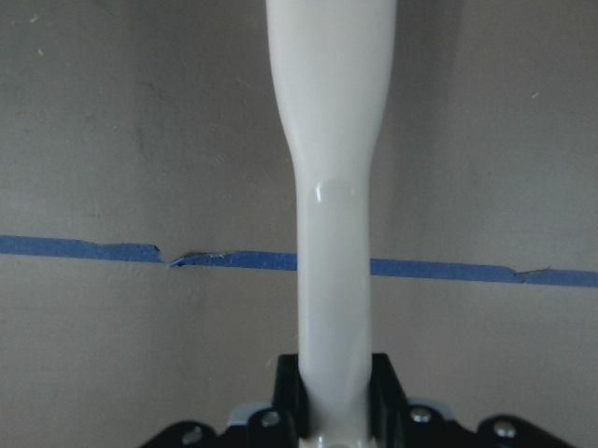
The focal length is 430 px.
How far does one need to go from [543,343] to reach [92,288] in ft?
0.846

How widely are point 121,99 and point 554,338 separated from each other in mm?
270

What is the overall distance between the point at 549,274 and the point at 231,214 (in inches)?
7.04

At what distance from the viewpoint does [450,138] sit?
0.210 metres

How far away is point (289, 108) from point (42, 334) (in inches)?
7.44

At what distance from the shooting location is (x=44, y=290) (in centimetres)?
22.4

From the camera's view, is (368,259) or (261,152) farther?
(261,152)

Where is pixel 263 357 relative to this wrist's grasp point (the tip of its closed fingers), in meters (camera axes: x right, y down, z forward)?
(-0.033, 0.018, 0.087)

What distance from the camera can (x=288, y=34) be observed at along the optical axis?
0.452 feet

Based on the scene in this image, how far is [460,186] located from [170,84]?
5.81 inches

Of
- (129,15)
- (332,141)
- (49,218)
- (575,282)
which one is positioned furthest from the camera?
(575,282)

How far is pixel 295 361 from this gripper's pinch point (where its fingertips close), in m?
0.019

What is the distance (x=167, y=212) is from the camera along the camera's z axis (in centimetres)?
21.4

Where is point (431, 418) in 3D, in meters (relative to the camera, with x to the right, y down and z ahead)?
(0.034, 0.050, 0.111)

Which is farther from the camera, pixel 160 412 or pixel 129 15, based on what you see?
pixel 160 412

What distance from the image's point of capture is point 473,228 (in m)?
0.228

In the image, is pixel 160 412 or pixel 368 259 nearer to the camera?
pixel 368 259

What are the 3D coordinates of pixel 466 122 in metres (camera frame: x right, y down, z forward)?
(0.080, -0.049, 0.208)

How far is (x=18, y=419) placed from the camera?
251 millimetres

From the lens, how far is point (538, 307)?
249 millimetres

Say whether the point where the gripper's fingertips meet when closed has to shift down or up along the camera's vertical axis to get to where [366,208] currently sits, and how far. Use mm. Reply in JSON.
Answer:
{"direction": "up", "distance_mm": 63}

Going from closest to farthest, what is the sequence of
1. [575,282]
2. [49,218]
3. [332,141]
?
[332,141] < [49,218] < [575,282]

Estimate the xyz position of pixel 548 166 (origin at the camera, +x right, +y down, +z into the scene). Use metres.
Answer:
(0.126, -0.030, 0.220)

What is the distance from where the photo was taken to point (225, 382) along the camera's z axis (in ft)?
0.826

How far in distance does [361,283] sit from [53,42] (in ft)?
0.540

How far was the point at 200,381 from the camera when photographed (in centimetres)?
25.0

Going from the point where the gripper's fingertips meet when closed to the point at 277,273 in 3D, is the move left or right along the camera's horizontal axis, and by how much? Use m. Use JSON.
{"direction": "left", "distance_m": 0.024}
